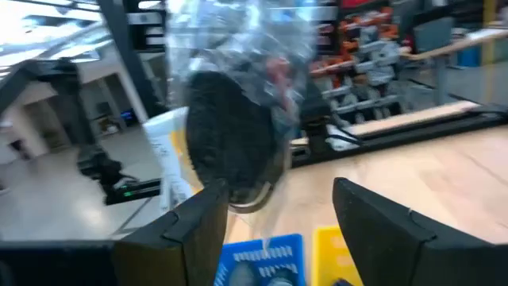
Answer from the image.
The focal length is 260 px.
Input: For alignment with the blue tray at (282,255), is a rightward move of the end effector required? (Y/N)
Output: Y
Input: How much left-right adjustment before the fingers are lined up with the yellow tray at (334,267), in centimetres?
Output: Roughly 8.3 centimetres to the right for the yellow tray at (334,267).
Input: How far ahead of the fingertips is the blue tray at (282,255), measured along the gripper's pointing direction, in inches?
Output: About 6.1 inches.
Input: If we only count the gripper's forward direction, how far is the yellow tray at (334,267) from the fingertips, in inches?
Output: It's 5.4 inches.
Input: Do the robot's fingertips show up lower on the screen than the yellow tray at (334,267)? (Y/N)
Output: N.
